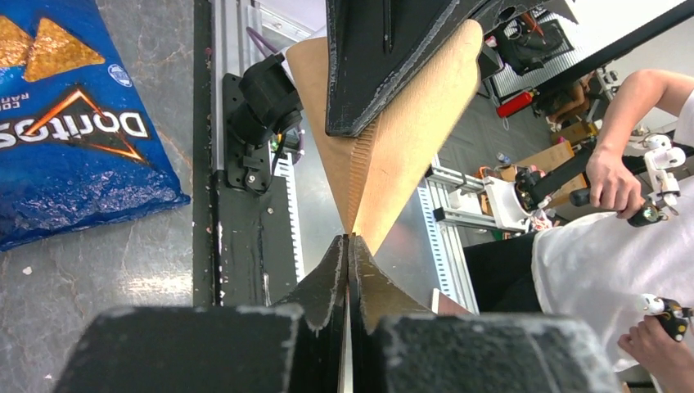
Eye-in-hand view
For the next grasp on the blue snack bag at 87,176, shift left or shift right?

left

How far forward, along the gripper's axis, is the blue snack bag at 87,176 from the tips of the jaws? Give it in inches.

6.2

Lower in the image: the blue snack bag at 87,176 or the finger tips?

the finger tips

